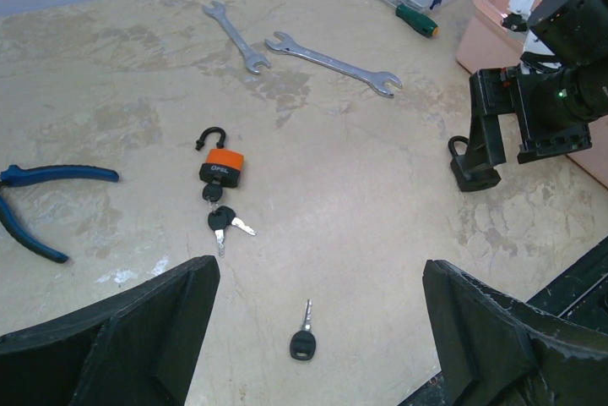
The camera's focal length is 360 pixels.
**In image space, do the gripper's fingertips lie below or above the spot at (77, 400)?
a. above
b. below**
a

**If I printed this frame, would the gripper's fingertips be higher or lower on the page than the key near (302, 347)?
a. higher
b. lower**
a

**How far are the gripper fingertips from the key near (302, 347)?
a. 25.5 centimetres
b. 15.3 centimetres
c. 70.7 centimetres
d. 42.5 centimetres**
a

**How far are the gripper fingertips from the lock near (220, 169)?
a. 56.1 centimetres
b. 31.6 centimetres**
b

